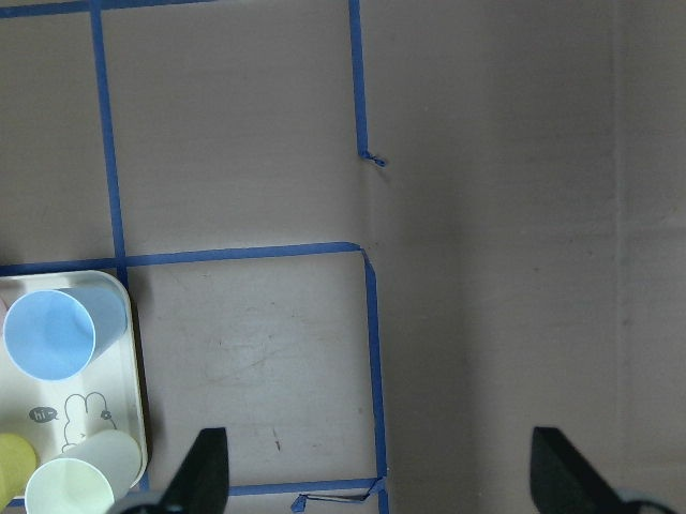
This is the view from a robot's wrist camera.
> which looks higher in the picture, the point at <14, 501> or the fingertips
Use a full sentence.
The fingertips are higher in the picture.
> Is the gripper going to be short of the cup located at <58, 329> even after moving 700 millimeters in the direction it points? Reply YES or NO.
NO.
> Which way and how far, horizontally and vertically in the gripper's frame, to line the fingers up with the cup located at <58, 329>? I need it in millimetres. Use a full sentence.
It's 278 millimeters to the left and 39 millimeters down in the gripper's frame.
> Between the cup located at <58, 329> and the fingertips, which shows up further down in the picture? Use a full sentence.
The fingertips are further down in the picture.
